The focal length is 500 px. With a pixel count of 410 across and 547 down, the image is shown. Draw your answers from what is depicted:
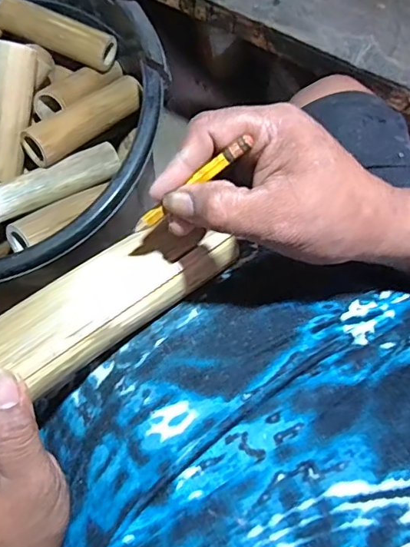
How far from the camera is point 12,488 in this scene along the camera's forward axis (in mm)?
256

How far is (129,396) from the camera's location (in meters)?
0.300

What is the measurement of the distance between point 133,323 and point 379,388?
13.9cm

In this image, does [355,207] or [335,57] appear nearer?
[355,207]

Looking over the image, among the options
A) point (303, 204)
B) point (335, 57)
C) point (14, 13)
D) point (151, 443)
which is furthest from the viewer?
point (14, 13)

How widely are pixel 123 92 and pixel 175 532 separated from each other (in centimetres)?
57.5

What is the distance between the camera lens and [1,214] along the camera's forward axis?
0.614 metres

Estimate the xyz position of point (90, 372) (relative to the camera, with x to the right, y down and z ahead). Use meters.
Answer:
(-0.075, 0.064, 0.324)

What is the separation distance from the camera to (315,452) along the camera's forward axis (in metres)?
0.247

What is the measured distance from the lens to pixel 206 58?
3.779 ft

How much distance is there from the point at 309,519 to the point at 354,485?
0.081 ft

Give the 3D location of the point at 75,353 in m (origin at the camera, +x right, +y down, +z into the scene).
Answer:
(-0.074, 0.045, 0.284)

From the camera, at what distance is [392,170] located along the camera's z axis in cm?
53.7

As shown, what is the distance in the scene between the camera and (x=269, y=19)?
0.633 meters

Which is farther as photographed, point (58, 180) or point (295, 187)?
point (58, 180)

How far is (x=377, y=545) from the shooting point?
8.09 inches

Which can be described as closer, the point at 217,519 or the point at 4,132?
the point at 217,519

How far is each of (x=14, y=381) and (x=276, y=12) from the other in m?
0.580

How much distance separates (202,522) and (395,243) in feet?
0.558

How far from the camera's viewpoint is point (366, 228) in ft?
0.835

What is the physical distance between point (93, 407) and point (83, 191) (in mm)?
404

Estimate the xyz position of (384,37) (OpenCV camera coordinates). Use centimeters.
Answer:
(23.0, -30.3, 62.5)

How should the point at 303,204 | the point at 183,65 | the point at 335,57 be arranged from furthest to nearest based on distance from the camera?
the point at 183,65 → the point at 335,57 → the point at 303,204
